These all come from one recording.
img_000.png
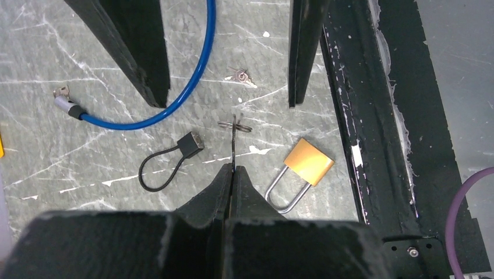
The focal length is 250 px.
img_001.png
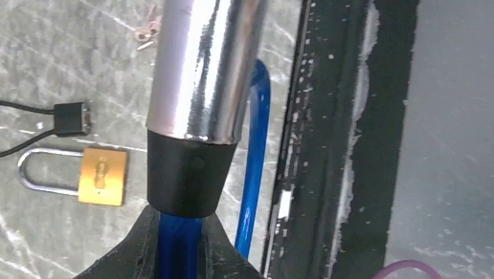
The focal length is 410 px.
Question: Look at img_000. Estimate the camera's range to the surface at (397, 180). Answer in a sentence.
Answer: Along the camera's viewing axis, the surface at (397, 180) is 0.332 m out.

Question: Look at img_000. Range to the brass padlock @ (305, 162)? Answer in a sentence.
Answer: The brass padlock @ (305, 162) sits 0.352 m from the camera.

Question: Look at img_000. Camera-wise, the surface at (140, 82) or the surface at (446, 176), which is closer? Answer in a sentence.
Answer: Of the surface at (140, 82) and the surface at (446, 176), the shallower in depth is the surface at (140, 82).

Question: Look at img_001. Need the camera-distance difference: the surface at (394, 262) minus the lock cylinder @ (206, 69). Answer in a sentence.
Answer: The range offset of the surface at (394, 262) beyond the lock cylinder @ (206, 69) is 0.343 m.

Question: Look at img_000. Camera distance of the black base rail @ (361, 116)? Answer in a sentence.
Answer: The image puts the black base rail @ (361, 116) at a depth of 0.345 m.

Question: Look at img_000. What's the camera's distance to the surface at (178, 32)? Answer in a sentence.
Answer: The surface at (178, 32) has a depth from the camera of 0.423 m.

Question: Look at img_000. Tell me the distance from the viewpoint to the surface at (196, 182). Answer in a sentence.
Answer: The surface at (196, 182) is at a depth of 0.416 m.

